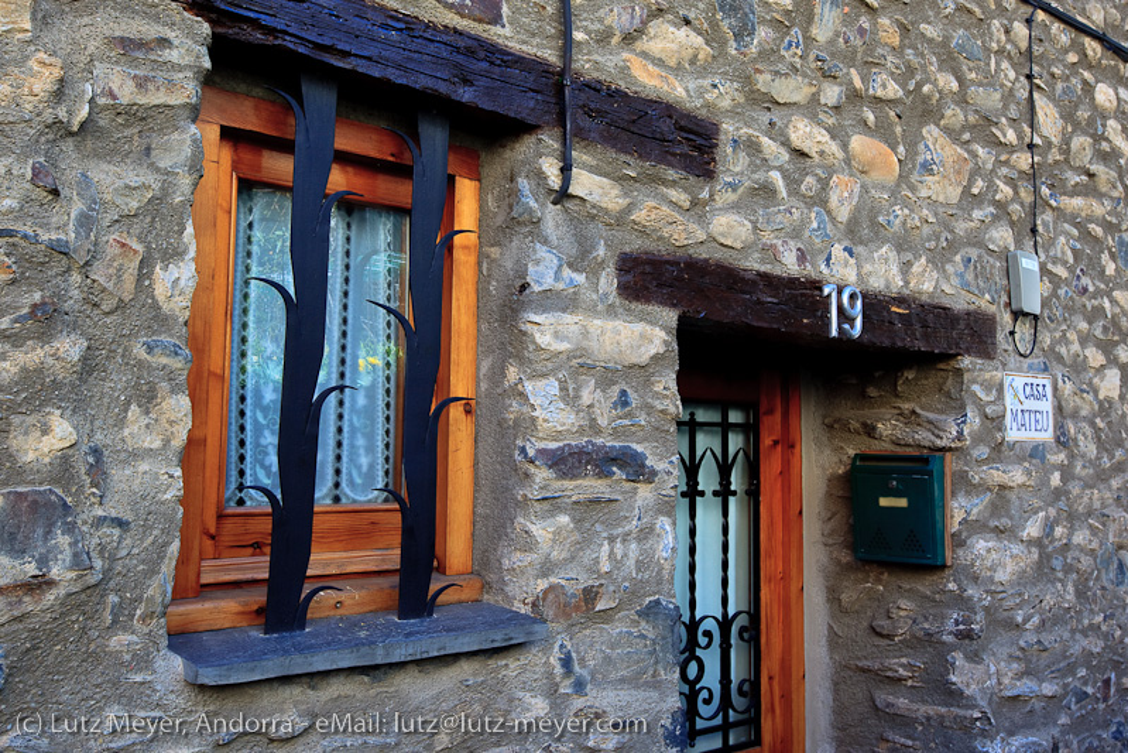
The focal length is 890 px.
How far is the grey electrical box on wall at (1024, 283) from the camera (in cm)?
335.9
